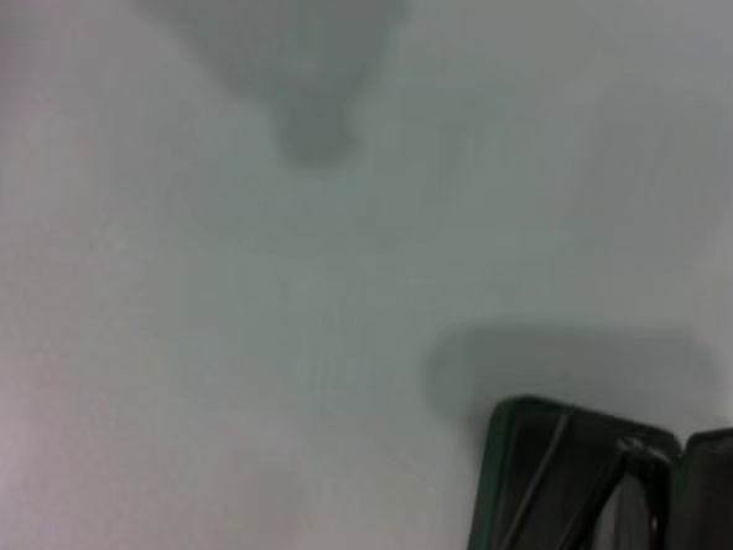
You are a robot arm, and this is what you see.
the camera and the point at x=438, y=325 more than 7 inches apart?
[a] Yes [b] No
a
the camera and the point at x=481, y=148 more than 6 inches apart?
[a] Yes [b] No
a
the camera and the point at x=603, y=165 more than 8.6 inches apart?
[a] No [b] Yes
b
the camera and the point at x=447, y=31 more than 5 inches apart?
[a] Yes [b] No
a
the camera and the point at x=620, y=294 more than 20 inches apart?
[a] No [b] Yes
a
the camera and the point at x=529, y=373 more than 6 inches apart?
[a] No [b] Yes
b
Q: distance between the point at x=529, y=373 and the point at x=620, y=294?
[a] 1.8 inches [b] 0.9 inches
a
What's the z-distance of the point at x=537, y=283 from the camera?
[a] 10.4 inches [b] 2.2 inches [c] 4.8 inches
a
